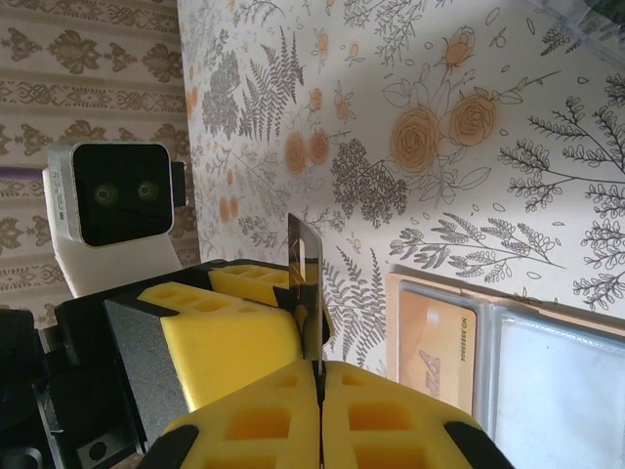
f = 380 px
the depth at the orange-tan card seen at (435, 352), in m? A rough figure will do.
0.23
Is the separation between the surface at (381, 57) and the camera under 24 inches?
Yes.
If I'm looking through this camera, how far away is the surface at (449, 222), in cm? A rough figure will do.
22
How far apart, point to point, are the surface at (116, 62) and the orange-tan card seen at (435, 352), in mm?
687
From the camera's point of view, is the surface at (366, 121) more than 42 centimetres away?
No.
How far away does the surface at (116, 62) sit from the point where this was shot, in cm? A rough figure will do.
64
